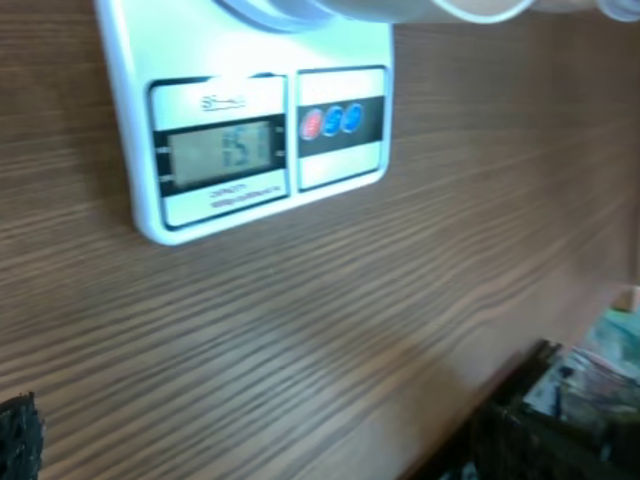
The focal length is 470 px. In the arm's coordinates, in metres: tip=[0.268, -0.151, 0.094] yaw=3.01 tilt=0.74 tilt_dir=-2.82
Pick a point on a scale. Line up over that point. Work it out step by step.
Scale: at (254, 103)
Spot straight below the gripper: (84, 311)
Offset right in the picture ≈ 0.065 m
Offset up in the picture ≈ 0.082 m
Picture right, in the arm's axes = (cos(yaw), sin(yaw)) = (cos(3.01), sin(3.01)) = (-0.991, 0.131)
Picture up, in the arm's axes = (-sin(yaw), cos(yaw)) = (-0.131, -0.991)
Move = offset right × picture right + offset up × picture up = 0.065 × (-0.991, 0.131) + 0.082 × (-0.131, -0.991) = (-0.075, -0.073) m
Goal = tip + move = (0.268, -0.151) + (-0.075, -0.073) = (0.193, -0.224) m
Distance to move = √((-0.075)² + (-0.073)²) = 0.105 m
Already lined up (within 0.02 m)? 0.105 ≥ 0.02, so no
